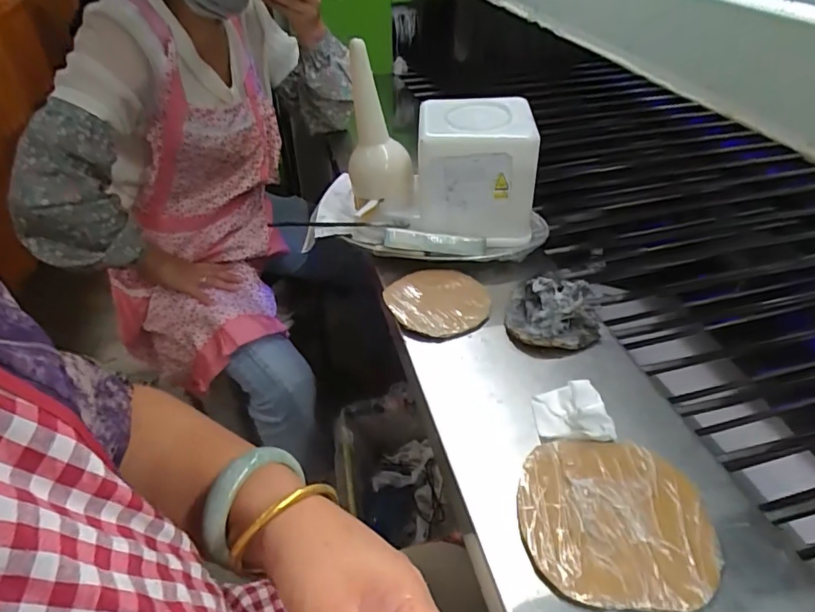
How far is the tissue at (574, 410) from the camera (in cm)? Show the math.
Opposite edges: (533, 418), (611, 418)
Actual size ≈ 7.7 cm
Size in pixels = 611 - 533 = 78 px
Focal length ≈ 530 px
Depth = focal length · actual size / size in pixels = 530 · 7.7 / 78 = 52.3 cm
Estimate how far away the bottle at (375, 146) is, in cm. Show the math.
Opposite edges: (359, 38), (359, 209)
Actual size ≈ 23.0 cm
Size in pixels = 209 - 38 = 171 px
Depth = focal length · actual size / size in pixels = 530 · 23.0 / 171 = 71.3 cm
